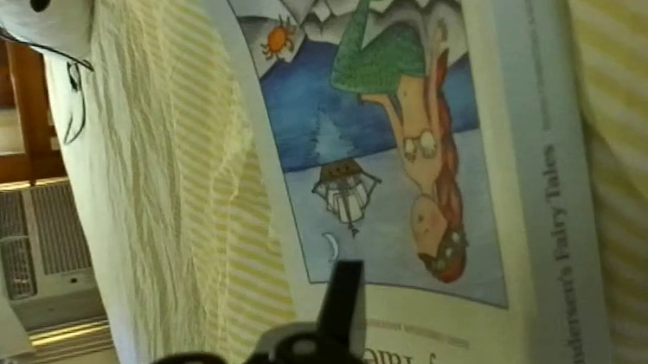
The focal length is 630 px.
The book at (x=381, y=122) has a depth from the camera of 15.2cm.
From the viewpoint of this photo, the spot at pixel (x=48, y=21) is 107.2cm away.
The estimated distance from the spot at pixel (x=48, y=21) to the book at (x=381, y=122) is 104.4cm.
